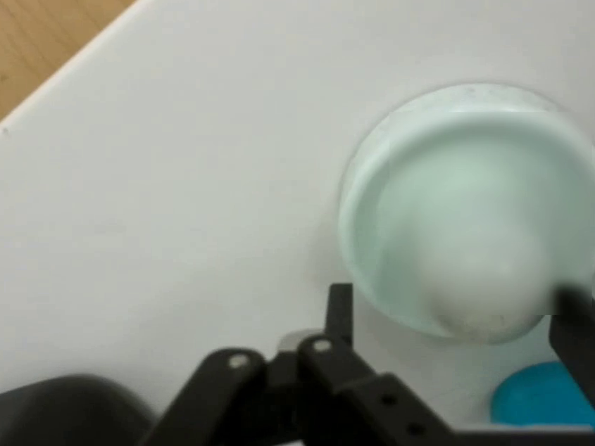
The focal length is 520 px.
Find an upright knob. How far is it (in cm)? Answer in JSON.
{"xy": [489, 282], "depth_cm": 15.9}
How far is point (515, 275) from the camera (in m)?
0.159
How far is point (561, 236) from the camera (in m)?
0.200
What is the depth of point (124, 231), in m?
0.223
